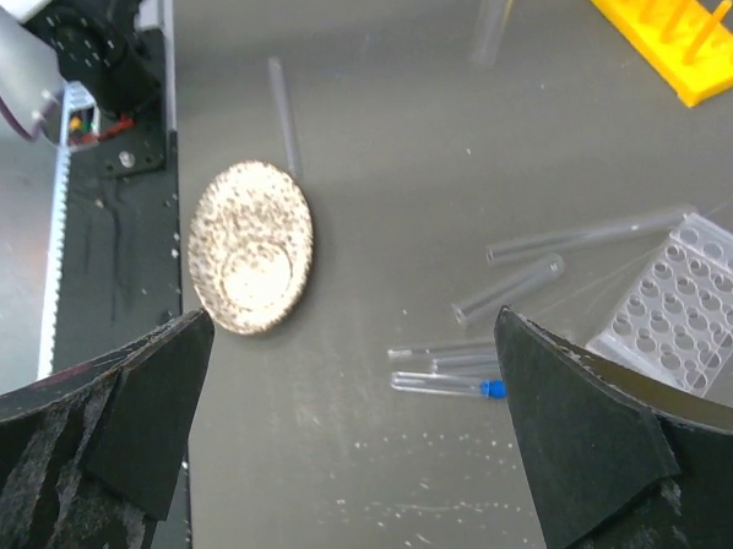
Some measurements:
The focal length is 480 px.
I'm trying to figure out which is farther from the gripper's fingertips, the long thin tube at <280, 88> or the test tube at <639, 224>. Which is it?
Answer:
The long thin tube.
Left or right in the image: which way should the speckled plate at <251, 229> be moved to line up with the gripper?
Answer:
Right.
In the image, is the speckled plate at <251, 229> up or down from the long thin tube at <280, 88>?
Answer:
Down.
